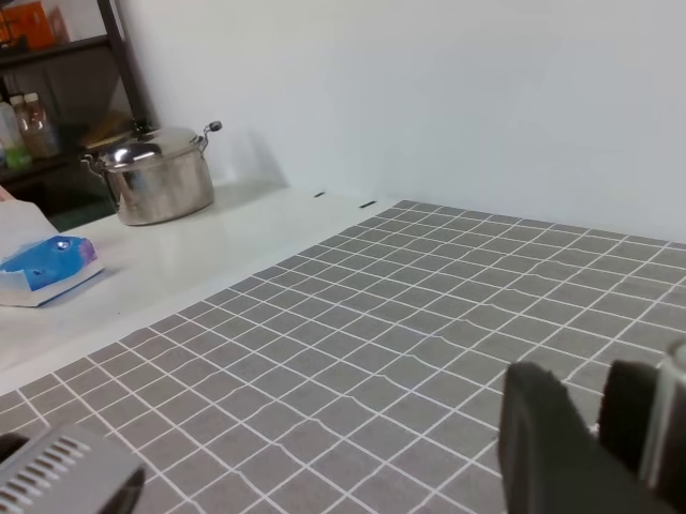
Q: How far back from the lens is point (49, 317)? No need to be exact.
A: roughly 34 in
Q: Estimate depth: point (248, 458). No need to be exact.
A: roughly 20 in
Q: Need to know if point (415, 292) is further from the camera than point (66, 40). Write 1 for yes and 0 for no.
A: 0
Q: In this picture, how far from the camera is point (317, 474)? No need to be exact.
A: roughly 19 in
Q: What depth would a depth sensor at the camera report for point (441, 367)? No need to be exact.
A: roughly 23 in
